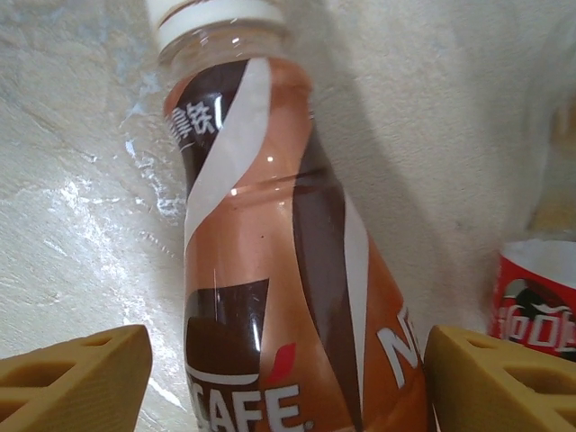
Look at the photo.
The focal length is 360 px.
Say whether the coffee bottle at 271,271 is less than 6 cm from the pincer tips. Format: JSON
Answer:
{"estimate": true}
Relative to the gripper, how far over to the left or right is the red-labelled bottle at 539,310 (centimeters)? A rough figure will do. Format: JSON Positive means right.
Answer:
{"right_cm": 6}
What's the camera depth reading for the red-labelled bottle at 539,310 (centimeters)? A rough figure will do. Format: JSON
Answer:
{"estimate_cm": 8}
